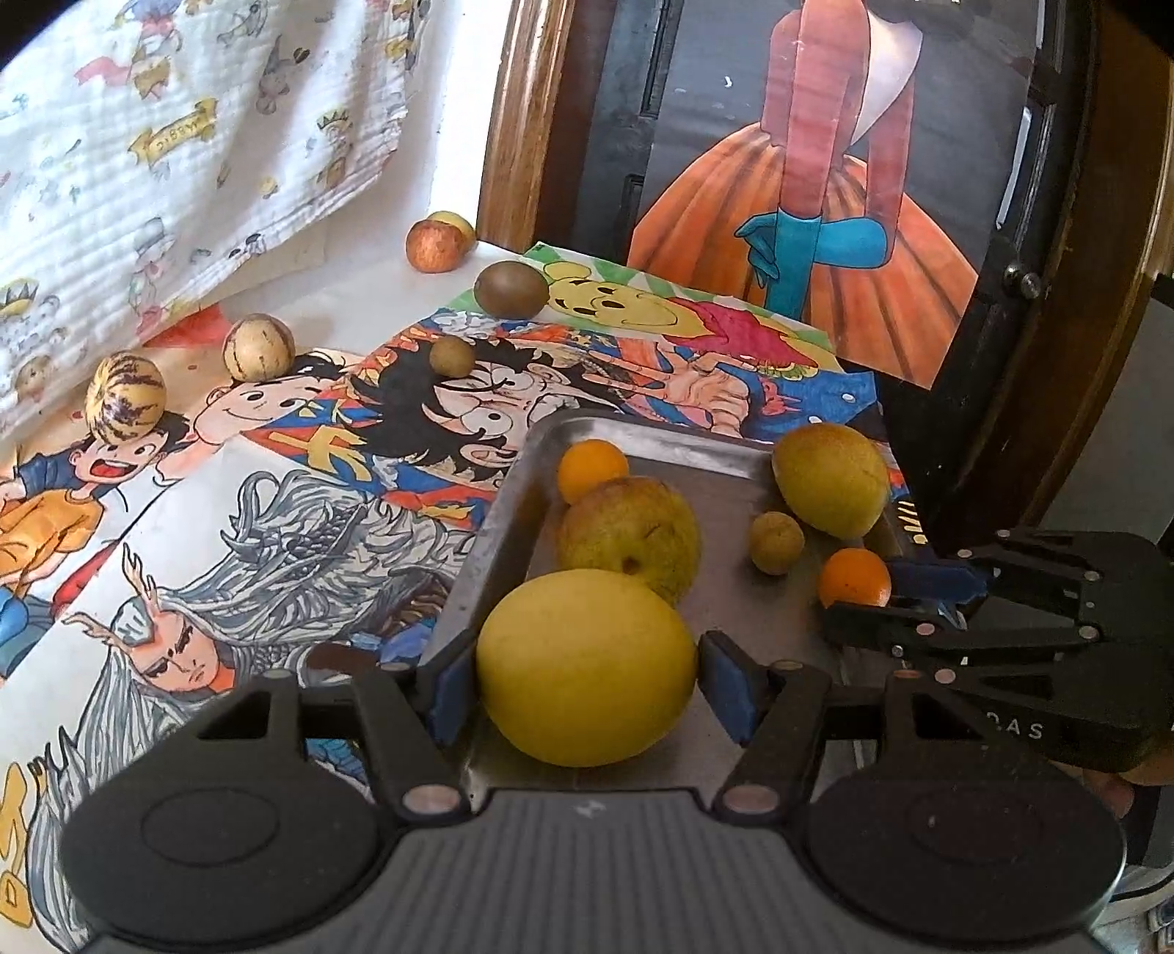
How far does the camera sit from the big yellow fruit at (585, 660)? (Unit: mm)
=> The camera is 114 mm from the big yellow fruit at (585, 660).
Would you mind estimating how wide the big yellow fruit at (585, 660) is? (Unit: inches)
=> It measures about 2.0 in.
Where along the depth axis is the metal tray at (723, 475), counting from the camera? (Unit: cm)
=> I'd estimate 29.2 cm.
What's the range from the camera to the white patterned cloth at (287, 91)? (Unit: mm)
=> It's roughly 272 mm from the lens.
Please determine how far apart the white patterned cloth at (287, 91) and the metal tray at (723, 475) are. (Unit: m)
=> They're about 0.426 m apart.
